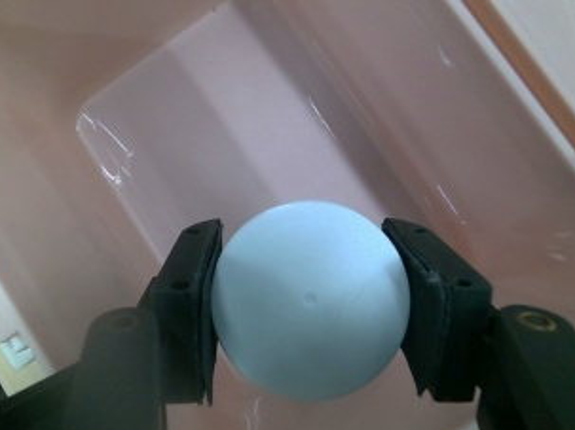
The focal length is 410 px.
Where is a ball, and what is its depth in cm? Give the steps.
Location: (312, 279)
Edge pixels: (311, 201), (311, 398)
Span in pixels = 398 - 201 = 197 px
Actual span ≈ 4.0 cm
Depth = focal length * actual span / span in pixels = 410 * 4.0 / 197 = 8.3 cm
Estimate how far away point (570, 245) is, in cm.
13.4
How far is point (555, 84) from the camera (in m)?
0.114
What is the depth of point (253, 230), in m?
0.086
